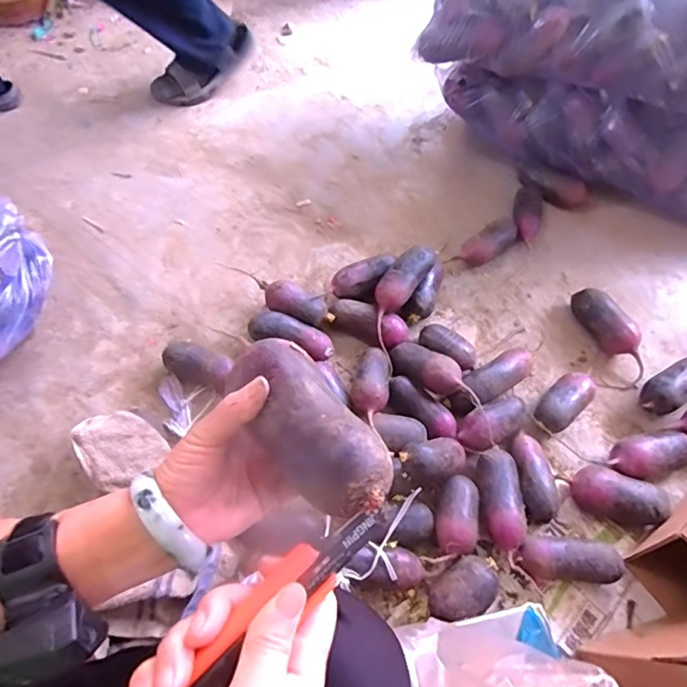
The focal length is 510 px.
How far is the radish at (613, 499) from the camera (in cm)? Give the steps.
Endpoints: (570, 480), (667, 517)
True span ≈ 15.1 cm
Apparent span = √((667 − 570)² + (517 − 480)²) = 104 px
Distance = focal length × true span ÷ apparent span = 510 × 15.1 ÷ 104 = 74.0 cm
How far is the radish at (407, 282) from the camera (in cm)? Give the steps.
Endpoints: (427, 247), (379, 312)
True span ≈ 13.6 cm
Apparent span = √((427 − 379)² + (312 − 247)²) = 81 px
Distance = focal length × true span ÷ apparent span = 510 × 13.6 ÷ 81 = 85.6 cm
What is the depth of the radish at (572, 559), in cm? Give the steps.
Endpoints: (519, 556), (624, 564)
True span ≈ 14.5 cm
Apparent span = √((624 − 519)² + (564 − 556)²) = 105 px
Distance = focal length × true span ÷ apparent span = 510 × 14.5 ÷ 105 = 70.4 cm
